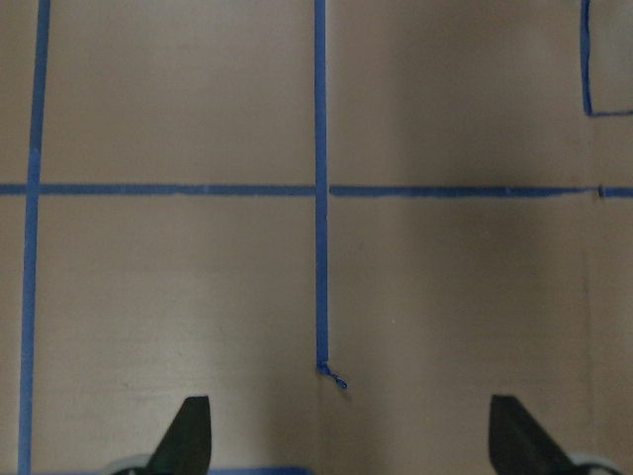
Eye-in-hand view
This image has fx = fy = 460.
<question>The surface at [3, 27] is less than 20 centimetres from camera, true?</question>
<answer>nope</answer>
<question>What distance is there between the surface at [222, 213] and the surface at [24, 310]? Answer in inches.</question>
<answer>7.0 inches</answer>
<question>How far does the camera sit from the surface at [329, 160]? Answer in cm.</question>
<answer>40.0 centimetres</answer>
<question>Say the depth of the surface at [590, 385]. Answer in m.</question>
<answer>0.401 metres</answer>
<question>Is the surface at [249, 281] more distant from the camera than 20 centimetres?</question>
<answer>yep</answer>
